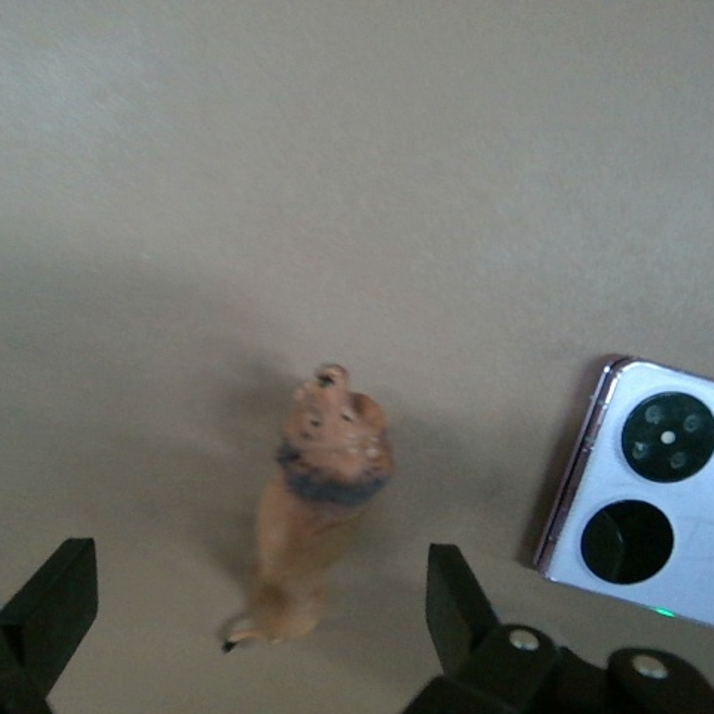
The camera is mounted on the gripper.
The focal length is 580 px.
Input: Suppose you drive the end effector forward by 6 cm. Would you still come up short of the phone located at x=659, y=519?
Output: No.
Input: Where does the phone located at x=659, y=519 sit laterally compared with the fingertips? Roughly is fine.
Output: 14 cm right.
